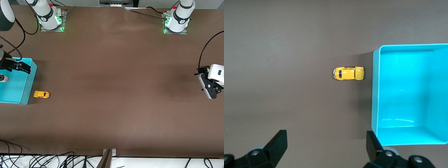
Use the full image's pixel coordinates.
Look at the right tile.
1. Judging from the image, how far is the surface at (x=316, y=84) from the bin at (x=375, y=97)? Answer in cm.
21.7 cm
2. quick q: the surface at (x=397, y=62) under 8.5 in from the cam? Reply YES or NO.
NO
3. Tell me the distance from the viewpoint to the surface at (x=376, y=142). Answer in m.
0.121 m
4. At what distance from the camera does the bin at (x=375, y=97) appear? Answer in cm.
41.9 cm
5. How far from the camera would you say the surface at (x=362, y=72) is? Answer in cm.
47.2 cm
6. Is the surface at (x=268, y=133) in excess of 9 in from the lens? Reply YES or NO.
YES
